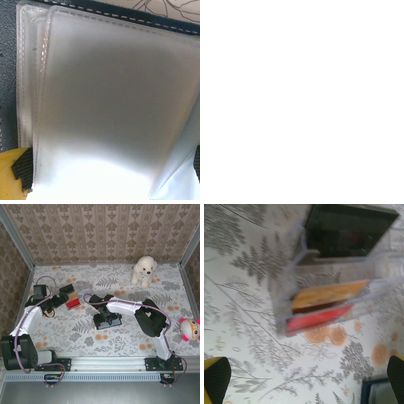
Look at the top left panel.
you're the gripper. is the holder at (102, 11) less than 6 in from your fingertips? Yes
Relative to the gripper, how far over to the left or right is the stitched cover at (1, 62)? Best guess: 4.7 cm left.
